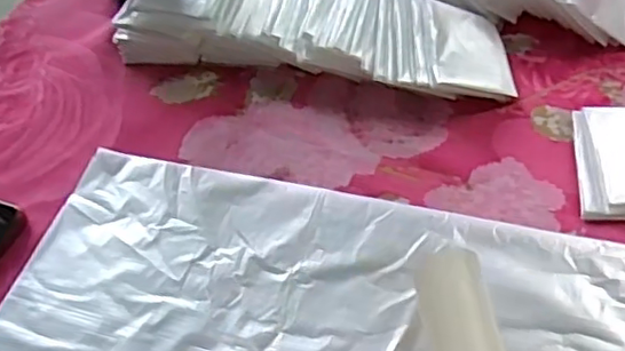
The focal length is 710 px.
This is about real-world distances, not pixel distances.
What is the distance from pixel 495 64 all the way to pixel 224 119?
0.200 metres

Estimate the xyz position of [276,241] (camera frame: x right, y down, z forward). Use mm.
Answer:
(-21, 42, 456)

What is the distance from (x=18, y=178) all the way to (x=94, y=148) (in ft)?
0.172

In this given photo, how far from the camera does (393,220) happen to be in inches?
17.51

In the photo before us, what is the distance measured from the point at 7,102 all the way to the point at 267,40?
0.687 ft

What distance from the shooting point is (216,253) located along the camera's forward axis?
45.9cm

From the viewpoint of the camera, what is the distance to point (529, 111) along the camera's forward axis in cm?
48.2

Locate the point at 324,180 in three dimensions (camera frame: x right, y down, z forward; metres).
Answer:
(0.009, 0.003, 0.479)

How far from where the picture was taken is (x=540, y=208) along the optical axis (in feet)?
1.428

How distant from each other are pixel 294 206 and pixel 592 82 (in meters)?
0.232

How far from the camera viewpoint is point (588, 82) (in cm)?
48.9

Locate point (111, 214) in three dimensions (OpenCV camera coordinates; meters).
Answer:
(-0.130, 0.025, 0.493)

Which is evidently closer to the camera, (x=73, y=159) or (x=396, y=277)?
(x=396, y=277)

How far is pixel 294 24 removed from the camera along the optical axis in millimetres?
527

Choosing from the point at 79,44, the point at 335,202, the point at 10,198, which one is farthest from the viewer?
the point at 79,44

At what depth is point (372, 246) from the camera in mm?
439

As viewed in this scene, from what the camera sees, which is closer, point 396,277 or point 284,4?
point 396,277

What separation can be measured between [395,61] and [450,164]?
0.085 metres

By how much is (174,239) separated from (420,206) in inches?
6.26

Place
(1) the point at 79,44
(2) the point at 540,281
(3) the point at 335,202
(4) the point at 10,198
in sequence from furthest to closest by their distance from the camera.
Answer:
(1) the point at 79,44, (4) the point at 10,198, (3) the point at 335,202, (2) the point at 540,281

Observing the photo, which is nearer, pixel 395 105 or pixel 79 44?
pixel 395 105

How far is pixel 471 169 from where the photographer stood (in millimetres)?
465

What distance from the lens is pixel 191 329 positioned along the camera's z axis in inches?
16.99
